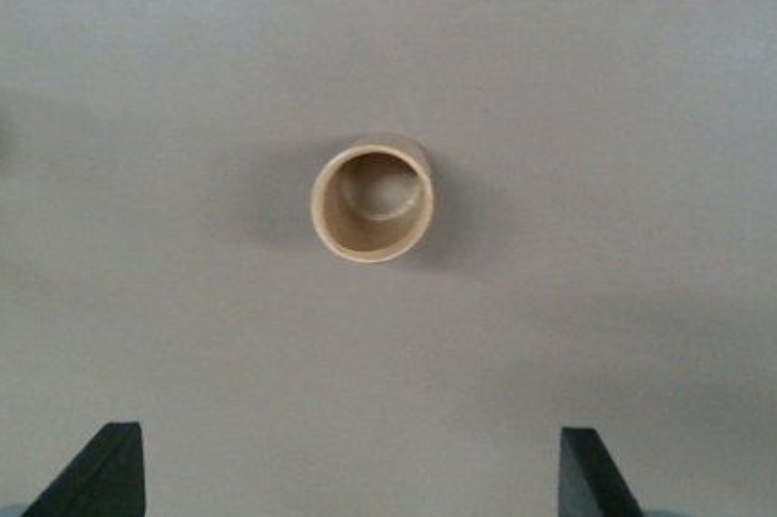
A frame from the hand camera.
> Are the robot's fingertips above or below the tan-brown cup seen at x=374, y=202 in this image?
below
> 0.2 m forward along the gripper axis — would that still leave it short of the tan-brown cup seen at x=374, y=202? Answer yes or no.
yes
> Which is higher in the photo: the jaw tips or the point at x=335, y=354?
the point at x=335, y=354
